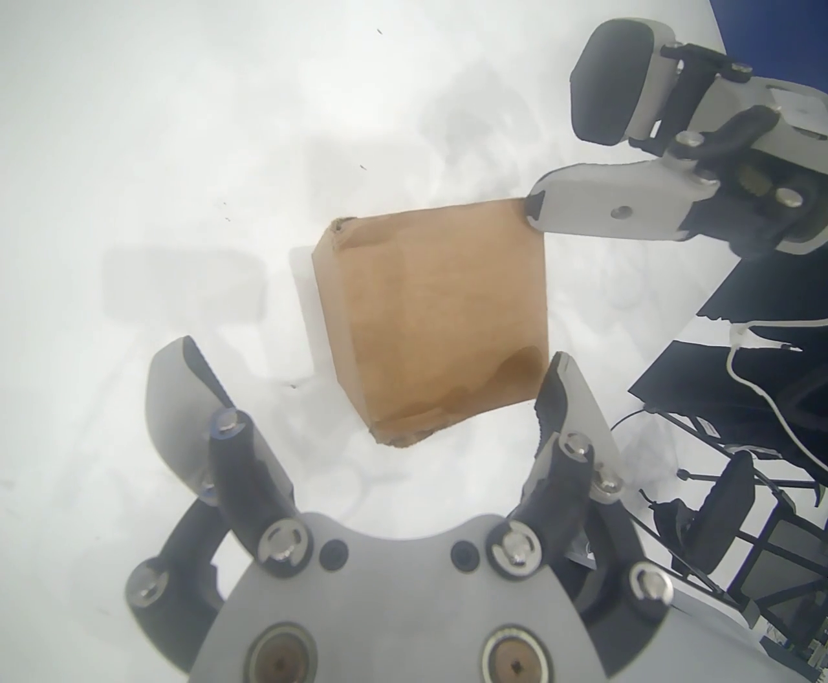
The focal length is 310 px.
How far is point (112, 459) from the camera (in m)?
0.149
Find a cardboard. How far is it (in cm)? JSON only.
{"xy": [435, 299], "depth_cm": 10.2}
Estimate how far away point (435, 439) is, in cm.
21.7
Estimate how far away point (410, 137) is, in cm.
18.1
